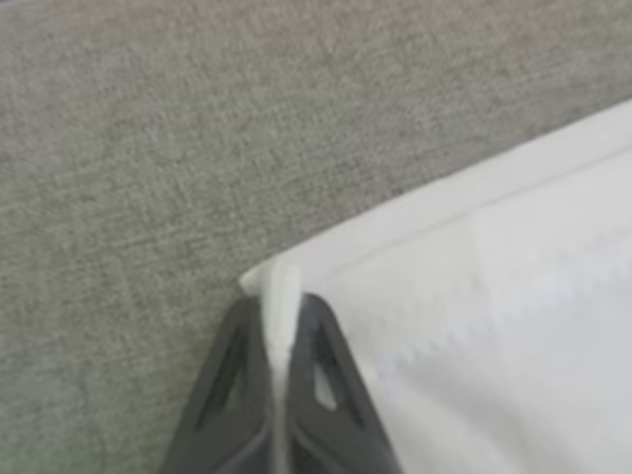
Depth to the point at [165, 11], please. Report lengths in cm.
About 11.0 cm from the camera.

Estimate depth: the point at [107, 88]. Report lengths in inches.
The point at [107, 88] sits about 4.1 in away.

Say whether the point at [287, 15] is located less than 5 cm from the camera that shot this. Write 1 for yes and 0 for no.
0

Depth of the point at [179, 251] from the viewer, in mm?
The point at [179, 251] sits about 96 mm away.

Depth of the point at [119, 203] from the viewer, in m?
Close to 0.097 m.

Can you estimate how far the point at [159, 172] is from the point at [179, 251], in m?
That's roughly 0.012 m.

